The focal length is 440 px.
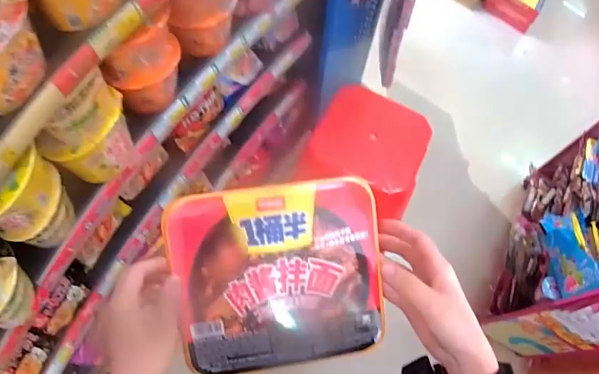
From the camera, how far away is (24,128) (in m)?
0.449

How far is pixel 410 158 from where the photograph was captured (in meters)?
1.164

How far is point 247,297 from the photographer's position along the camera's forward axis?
0.389 m

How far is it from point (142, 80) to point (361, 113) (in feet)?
2.022

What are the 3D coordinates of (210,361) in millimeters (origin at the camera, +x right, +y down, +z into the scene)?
(-85, 161, 383)

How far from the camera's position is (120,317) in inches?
13.08

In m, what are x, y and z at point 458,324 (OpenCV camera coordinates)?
(0.136, 0.114, 0.344)

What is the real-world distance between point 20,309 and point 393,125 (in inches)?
37.37

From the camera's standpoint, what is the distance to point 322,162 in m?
1.075

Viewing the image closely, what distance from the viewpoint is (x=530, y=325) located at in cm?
107.4

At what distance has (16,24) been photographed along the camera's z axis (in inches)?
14.43

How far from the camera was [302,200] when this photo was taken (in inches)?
15.89

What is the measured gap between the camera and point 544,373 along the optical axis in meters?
1.260

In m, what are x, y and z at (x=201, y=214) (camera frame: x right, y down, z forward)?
(-0.087, 0.023, 0.383)

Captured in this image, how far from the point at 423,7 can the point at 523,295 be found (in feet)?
5.367
